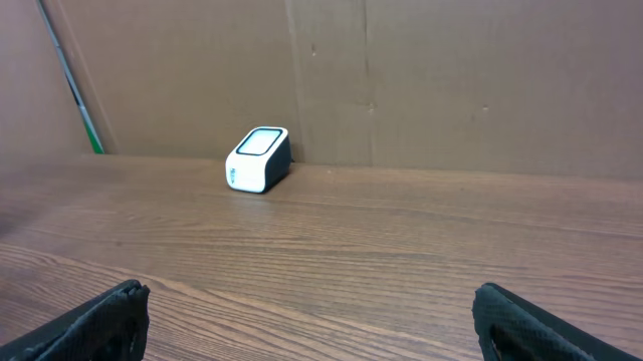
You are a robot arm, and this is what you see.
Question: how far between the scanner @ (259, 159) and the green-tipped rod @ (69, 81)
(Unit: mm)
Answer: about 767 mm

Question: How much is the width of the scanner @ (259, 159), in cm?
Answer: about 12.9 cm

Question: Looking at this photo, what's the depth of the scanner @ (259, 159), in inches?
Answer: about 22.7 in

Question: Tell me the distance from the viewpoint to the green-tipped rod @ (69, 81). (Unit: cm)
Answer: about 94.5 cm

